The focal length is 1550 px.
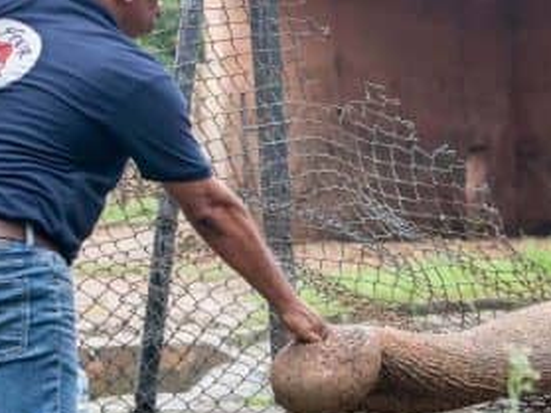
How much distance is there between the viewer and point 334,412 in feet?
12.2

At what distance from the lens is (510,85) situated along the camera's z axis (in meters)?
25.0

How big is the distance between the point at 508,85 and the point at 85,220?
71.4ft

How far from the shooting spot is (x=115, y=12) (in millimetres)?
3902

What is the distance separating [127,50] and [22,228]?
18.7 inches

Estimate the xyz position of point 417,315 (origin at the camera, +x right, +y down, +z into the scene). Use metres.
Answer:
(0.52, 0.40, 5.67)

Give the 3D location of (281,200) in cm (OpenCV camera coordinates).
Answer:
(2, -2, 485)

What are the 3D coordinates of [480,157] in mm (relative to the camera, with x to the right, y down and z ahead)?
(3220, -779, 24202)

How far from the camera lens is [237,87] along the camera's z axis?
5.88m

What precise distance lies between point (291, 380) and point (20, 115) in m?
0.87

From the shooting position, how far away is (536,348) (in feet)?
13.2

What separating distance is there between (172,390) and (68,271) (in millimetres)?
4444

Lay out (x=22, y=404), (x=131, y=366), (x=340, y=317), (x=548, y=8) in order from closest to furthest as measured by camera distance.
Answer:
1. (x=22, y=404)
2. (x=340, y=317)
3. (x=131, y=366)
4. (x=548, y=8)

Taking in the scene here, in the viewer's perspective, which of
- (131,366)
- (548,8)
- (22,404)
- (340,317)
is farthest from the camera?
(548,8)

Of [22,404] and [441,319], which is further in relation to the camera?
[441,319]

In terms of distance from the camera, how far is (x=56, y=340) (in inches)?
142

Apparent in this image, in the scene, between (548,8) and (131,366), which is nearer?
(131,366)

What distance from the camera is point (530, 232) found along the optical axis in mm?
24776

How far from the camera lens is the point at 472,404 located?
3.94 metres

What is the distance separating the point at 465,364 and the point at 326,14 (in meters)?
17.4

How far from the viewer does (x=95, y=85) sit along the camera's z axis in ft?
11.8

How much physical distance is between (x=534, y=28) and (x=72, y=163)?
21.8 m
